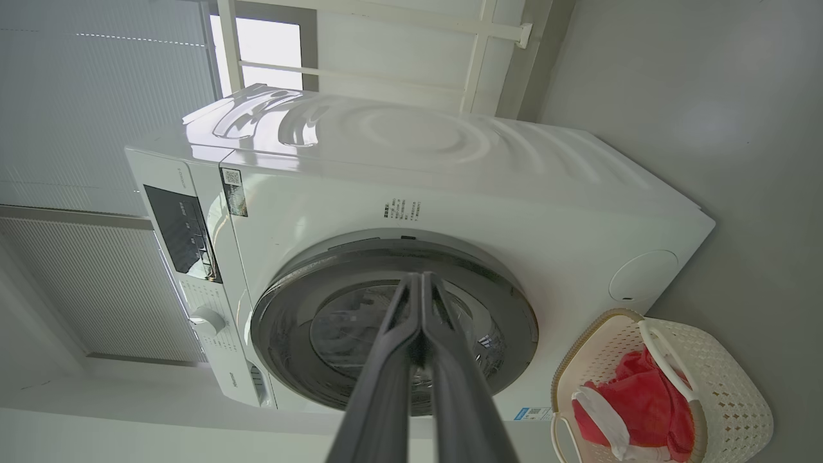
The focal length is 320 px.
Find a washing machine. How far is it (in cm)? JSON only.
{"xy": [318, 193], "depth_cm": 41.9}
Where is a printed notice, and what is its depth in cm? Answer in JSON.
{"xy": [401, 209], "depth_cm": 43.1}
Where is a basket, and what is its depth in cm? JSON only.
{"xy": [727, 404], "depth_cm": 34.1}
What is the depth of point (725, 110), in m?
0.47
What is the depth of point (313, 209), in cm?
43.3
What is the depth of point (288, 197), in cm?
42.1
